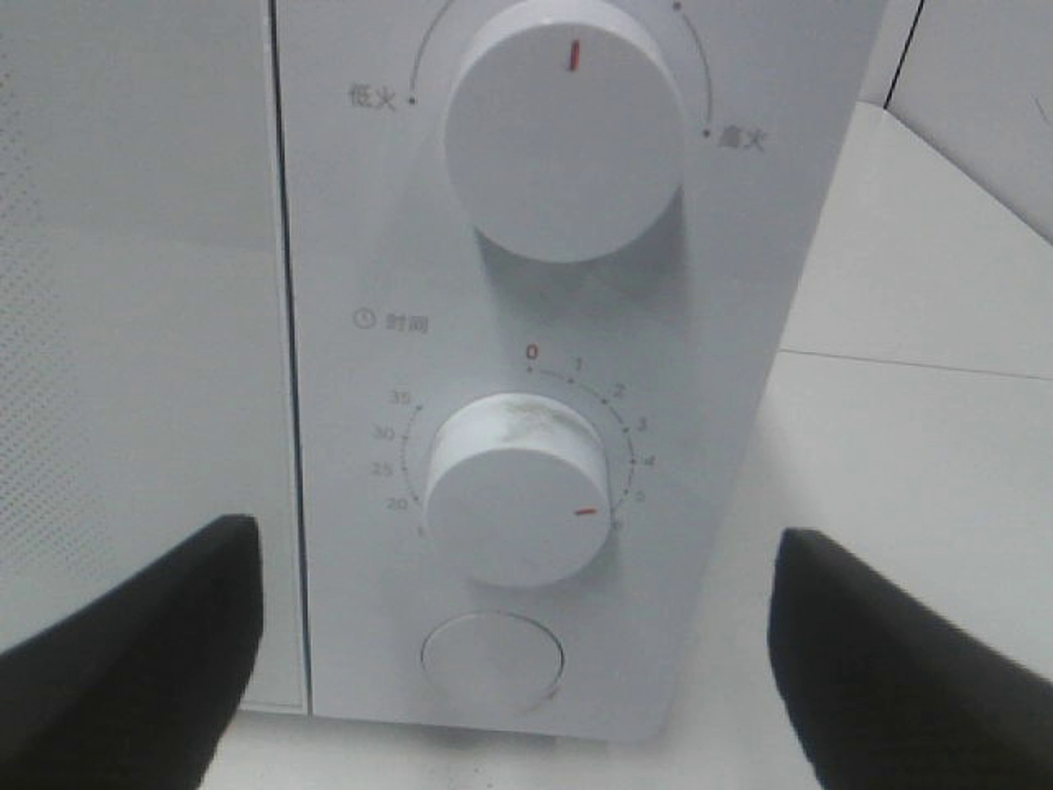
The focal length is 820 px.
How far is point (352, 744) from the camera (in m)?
0.222
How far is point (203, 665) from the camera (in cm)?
9.3
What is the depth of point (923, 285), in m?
0.545
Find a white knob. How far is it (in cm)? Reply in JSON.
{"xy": [517, 501], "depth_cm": 15.5}
